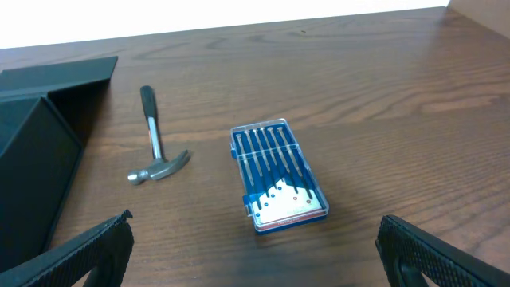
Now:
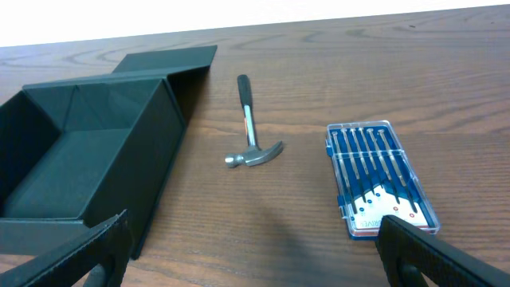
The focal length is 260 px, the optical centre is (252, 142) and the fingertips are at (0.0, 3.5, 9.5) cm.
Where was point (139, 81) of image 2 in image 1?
[11, 102]
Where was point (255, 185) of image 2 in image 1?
[163, 199]
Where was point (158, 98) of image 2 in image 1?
[39, 119]
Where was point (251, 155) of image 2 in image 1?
[156, 169]
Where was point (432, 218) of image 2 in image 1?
[323, 200]
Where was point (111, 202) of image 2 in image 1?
out of view
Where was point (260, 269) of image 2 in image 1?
[172, 284]
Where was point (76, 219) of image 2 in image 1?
out of view
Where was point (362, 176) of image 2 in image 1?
[265, 172]
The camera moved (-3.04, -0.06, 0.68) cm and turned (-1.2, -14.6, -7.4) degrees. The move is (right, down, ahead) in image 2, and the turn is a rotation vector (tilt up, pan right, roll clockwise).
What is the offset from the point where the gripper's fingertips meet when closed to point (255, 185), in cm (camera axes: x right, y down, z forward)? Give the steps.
Same point in image 1: (163, 199)
Lens distortion: small
With the camera's turn undone = (163, 199) rotated by (1.2, 14.6, 7.4) degrees = (227, 183)
Disparity in x = 227 − 255 = -28 px
Pixels from centre = 227 − 252 = -25 px
Depth = (focal length × move right − pixels from centre × move ahead) ÷ disparity = (260 × (-3.04) − (-25) × 0.68) ÷ (-28) = (-790.4 − (-17)) ÷ (-28) = -773.4 ÷ (-28) = 27.6 cm
Right of the camera = (x − centre x) × depth ÷ focal length = (255 − 252) × 27.6 ÷ 260 = 0.3 cm
Down from the camera = (y − centre y) × depth ÷ focal length = (185 − 142) × 27.6 ÷ 260 = 4.6 cm
Offset = (right, down, depth) − fingertips = (0.3, 4.6, 27.6) − (0.0, 3.5, 9.5) = (0.3, 1.1, 18.1) cm
Between the fingers? no
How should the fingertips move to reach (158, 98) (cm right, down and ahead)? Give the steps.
Same point in image 1: (39, 119)
Lens distortion: small, but there's too little parallax to triangulate reliably
Depth ≈ 28.4 cm
Right of the camera = (x − centre x) × depth ÷ focal length = (158 − 252) × 28.4 ÷ 260 = -10.3 cm
Down from the camera = (y − centre y) × depth ÷ focal length = (98 − 142) × 28.4 ÷ 260 = -4.8 cm
Offset = (right, down, depth) − fingertips = (-10.3, -4.8, 28.4) − (0.0, 3.5, 9.5) = (-10.3, -8.3, 18.9) cm
Between the fingers? no
